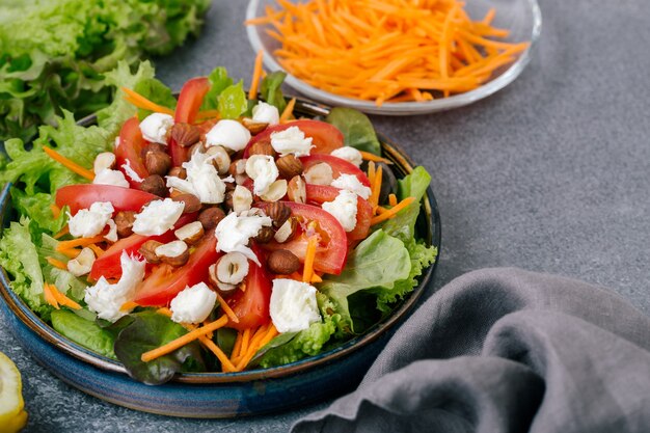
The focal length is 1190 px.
[request] Tell me how far into the scene the red tomato wedge at (130, 247) sits, measured from the camera. Answer in millimetres. Reply in plain English.
[reply] The red tomato wedge at (130, 247) has a depth from the camera of 631 millimetres.
[request] Estimate the real-world distance between the shredded carrot at (184, 340) and the red tomato wedge at (130, 247). Answer in millimetres. Reply in plain English.
[reply] The real-world distance between the shredded carrot at (184, 340) and the red tomato wedge at (130, 247) is approximately 62 millimetres.
[request] What's the camera's distance to the mozzarella piece at (117, 291)? Answer in millimetres. Reply in plain English.
[reply] The depth of the mozzarella piece at (117, 291) is 614 millimetres.
[request] What's the depth to pixel (150, 320)? Answer in millimetres. Reply in plain English.
[reply] As far as I can tell, pixel (150, 320) is 616 millimetres from the camera.
[request] Which has the larger depth value, the shredded carrot at (184, 340) or pixel (137, 133)? Reply in plain English.
[reply] In terms of distance to the camera, between the shredded carrot at (184, 340) and pixel (137, 133) the larger belongs to pixel (137, 133).
